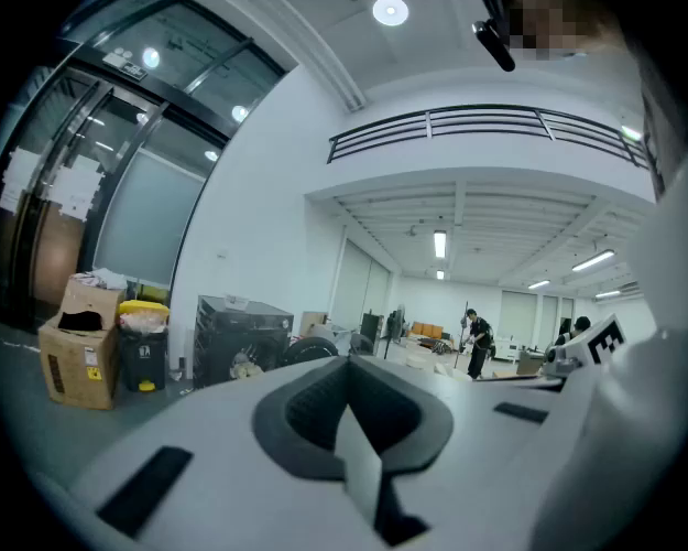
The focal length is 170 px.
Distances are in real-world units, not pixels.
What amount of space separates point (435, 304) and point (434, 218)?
13.570 ft

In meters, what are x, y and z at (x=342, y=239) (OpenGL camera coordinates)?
(-0.021, 0.684, -3.118)

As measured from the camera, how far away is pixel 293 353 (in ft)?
3.73

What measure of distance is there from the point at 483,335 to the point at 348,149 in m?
4.46

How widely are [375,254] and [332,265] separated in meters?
1.95

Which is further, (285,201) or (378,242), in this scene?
(378,242)

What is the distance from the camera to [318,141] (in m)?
2.24

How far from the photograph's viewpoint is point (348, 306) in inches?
151.27

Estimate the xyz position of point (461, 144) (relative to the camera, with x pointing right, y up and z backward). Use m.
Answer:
(1.115, 1.243, -1.127)

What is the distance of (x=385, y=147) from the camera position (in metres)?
1.60

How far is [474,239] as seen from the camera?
8.750 ft

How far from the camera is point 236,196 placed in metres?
1.47

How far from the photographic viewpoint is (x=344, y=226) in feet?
10.26

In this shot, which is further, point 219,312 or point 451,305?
point 451,305

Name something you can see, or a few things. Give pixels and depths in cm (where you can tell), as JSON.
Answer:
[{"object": "person", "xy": [473, 338]}, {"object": "machine", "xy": [243, 336], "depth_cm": 87.3}]

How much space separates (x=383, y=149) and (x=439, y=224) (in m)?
1.66

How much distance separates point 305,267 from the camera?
7.962ft
